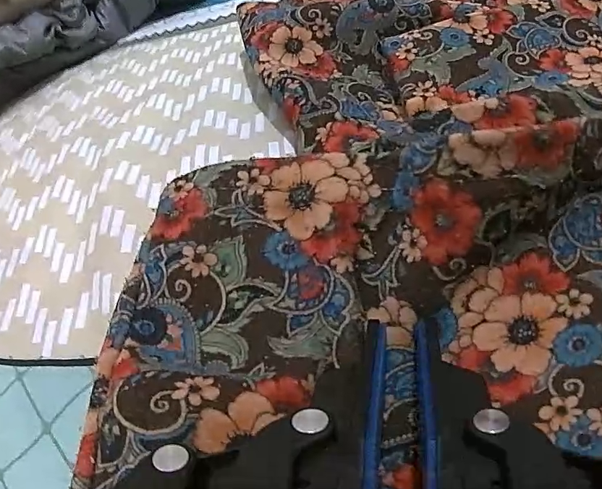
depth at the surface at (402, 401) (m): 0.105
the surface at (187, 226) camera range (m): 0.147
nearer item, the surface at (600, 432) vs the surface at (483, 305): surface at (600, 432)
